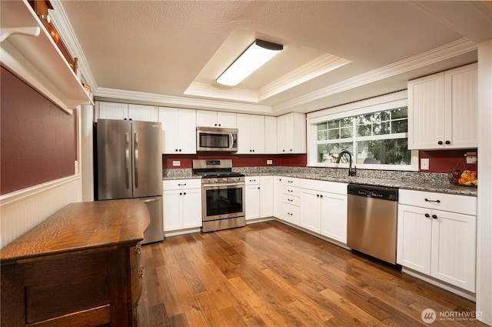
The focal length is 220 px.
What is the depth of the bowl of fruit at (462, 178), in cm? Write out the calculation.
Opposite edges: (449, 176), (477, 179)
Real size ≈ 28.5 cm
Apparent size = √((477 − 449)² + (179 − 176)²) = 28 px
Distance = focal length × real size / apparent size = 220 × 28.5 / 28 = 223.9 cm
